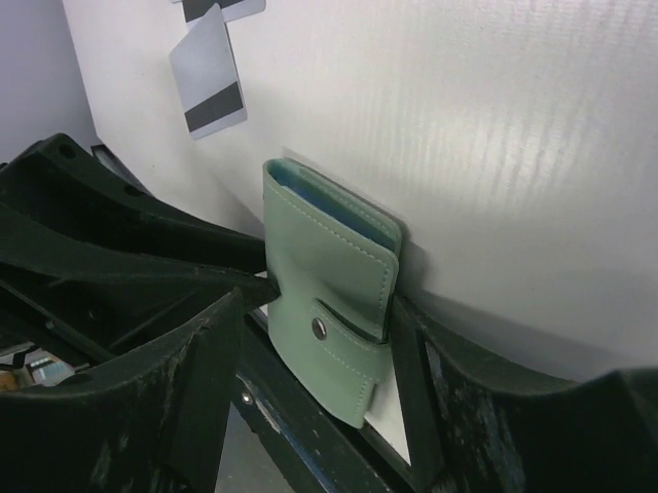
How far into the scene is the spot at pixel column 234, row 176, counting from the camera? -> 22.8 centimeters
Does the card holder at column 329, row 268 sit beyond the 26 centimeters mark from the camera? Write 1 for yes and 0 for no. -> 0
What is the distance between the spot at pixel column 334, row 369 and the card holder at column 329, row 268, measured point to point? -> 5.1 centimeters
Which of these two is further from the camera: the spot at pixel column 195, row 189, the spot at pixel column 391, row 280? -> The spot at pixel column 195, row 189
